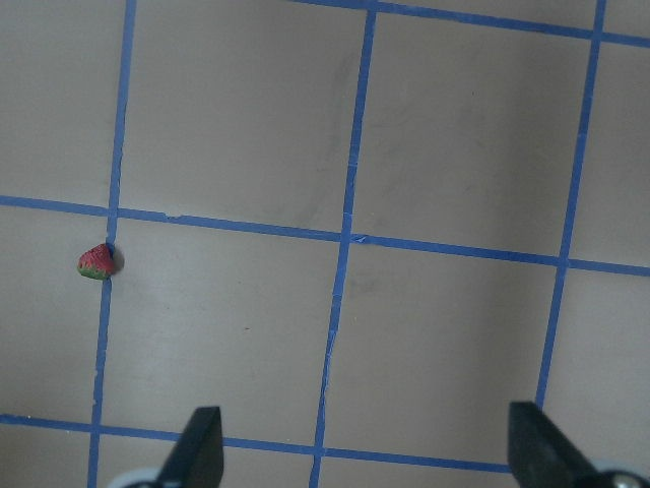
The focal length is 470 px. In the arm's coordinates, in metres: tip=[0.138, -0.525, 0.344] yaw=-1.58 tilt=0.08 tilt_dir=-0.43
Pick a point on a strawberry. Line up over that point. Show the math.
Strawberry: pixel (95, 264)
Going straight down, the gripper lands at: (331, 291)
Error right in the image ~ -0.232 m
Error up in the image ~ 0.037 m
Image right, in the arm's axes = (cos(yaw), sin(yaw)) = (cos(-1.58), sin(-1.58)) = (-0.009, -1.000)
Image up, in the arm's axes = (-sin(yaw), cos(yaw)) = (1.000, -0.009)
Move = error right * image right + error up * image up = -0.232 * (-0.009, -1.000) + 0.037 * (1.000, -0.009) = (0.039, 0.232) m
New position = tip + move = (0.138, -0.525) + (0.039, 0.232) = (0.177, -0.293) m
Length of the move = sqrt(0.039**2 + 0.232**2) = 0.235 m
Lined up to begin with (within 0.02 m)? 0.235 >= 0.02, so no
